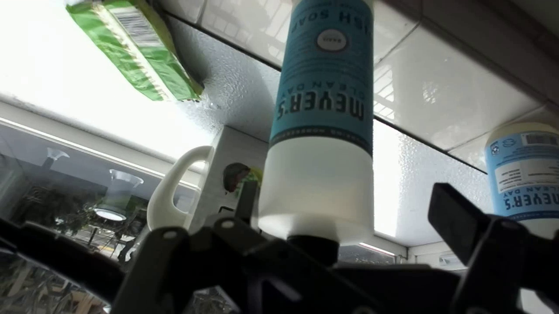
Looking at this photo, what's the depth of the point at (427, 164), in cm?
41.1 centimeters.
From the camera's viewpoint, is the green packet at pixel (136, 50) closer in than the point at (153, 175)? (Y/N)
Y.
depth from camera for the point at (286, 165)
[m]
0.162 meters.
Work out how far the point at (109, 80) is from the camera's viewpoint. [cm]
38.6 centimeters.
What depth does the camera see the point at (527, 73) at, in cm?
29.4 centimeters.
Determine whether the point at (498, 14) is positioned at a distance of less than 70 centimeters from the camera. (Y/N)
Y.
